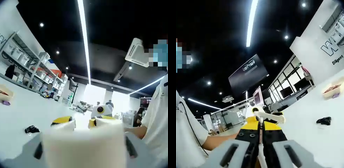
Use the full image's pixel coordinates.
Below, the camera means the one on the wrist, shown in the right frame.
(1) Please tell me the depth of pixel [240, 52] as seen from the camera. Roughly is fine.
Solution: 2.5m
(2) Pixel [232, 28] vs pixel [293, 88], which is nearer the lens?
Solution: pixel [232, 28]
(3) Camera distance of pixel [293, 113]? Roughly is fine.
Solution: 0.4m
